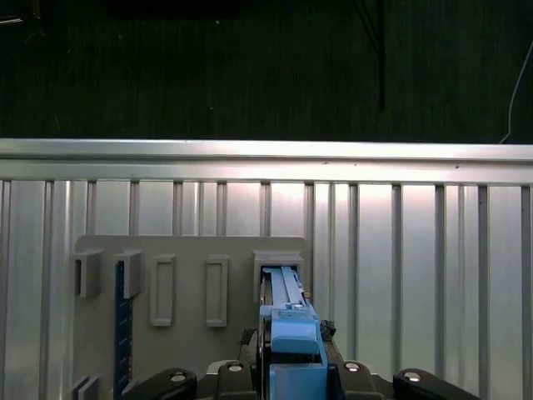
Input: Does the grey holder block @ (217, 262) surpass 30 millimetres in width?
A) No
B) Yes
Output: A) No
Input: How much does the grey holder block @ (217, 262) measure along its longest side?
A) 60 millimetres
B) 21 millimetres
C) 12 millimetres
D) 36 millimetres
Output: A) 60 millimetres
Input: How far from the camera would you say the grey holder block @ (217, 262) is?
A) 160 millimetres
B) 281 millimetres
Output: B) 281 millimetres
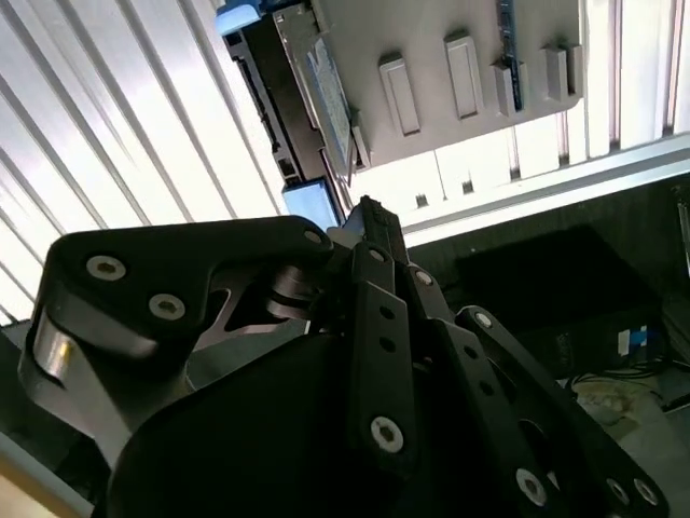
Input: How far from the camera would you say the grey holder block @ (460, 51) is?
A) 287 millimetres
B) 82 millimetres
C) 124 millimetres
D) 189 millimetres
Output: A) 287 millimetres
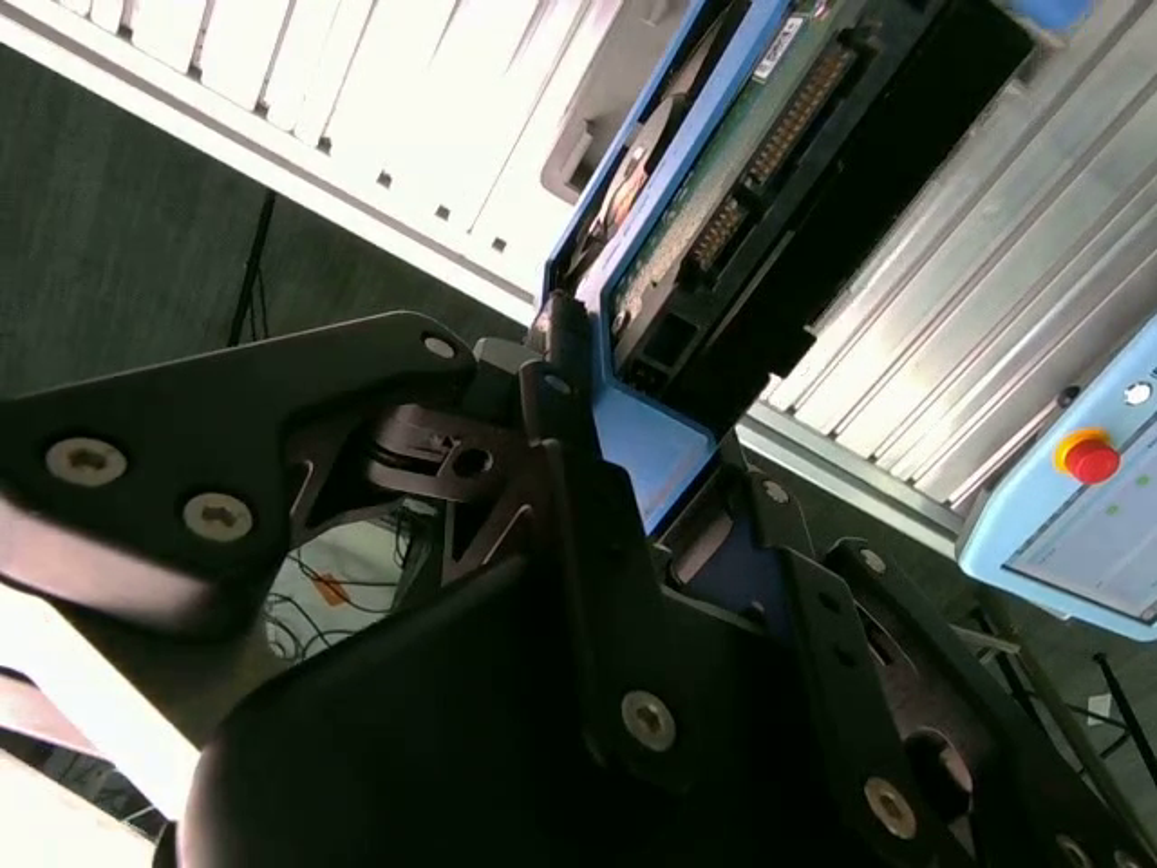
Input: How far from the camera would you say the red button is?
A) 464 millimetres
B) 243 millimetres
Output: A) 464 millimetres
